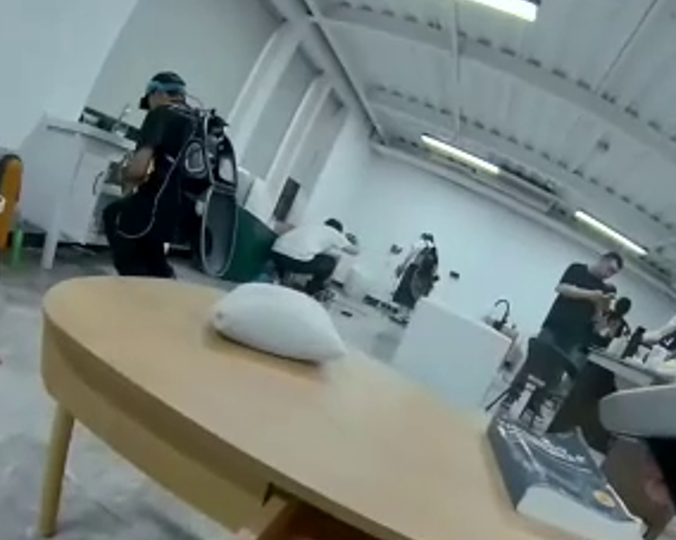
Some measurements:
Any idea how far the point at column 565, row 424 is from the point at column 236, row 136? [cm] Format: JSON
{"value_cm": 375}
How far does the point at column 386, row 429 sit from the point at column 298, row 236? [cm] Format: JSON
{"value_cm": 314}
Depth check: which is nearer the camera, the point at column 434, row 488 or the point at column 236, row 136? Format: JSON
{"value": "point at column 434, row 488"}
